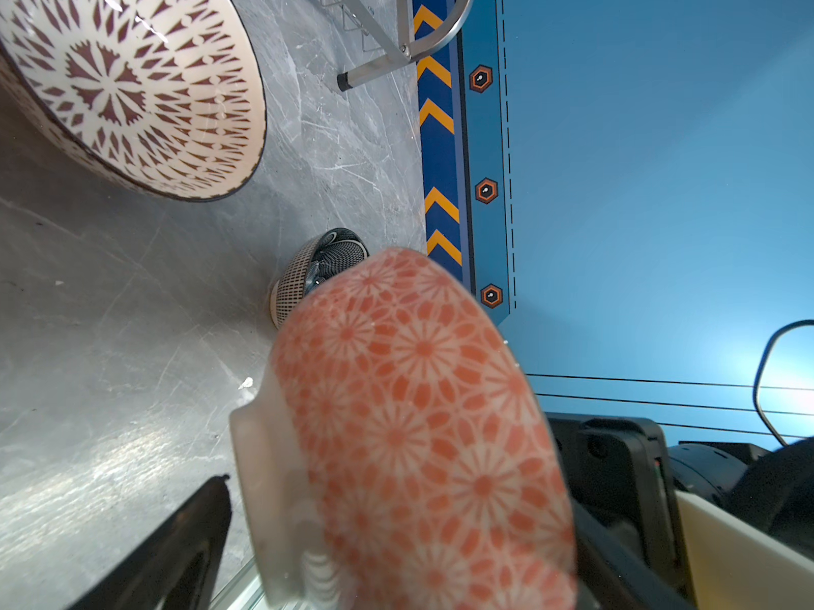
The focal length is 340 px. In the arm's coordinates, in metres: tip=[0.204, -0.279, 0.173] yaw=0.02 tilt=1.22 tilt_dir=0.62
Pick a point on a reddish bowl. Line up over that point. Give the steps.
Reddish bowl: pixel (420, 421)
Going straight down, the gripper lands at: (77, 431)
Gap right in the picture ≈ -0.028 m (measured in the arm's xy plane; from this camera angle, the point appears right of the landing spot)
Gap up in the picture ≈ 0.027 m
Picture right, in the arm's axes = (cos(yaw), sin(yaw)) = (cos(0.02), sin(0.02)) = (1.000, 0.020)
Picture up, in the arm's axes = (-sin(yaw), cos(yaw)) = (-0.020, 1.000)
Move = gap right * picture right + gap up * picture up = -0.028 * (1.000, 0.020) + 0.027 * (-0.020, 1.000) = (-0.029, 0.026) m
Goal = tip + move = (0.204, -0.279) + (-0.029, 0.026) = (0.175, -0.253) m
Distance to move = sqrt((-0.029)^2 + 0.026^2) = 0.039 m
Lined up before the move (within 0.02 m)? 0.039 >= 0.02, so no
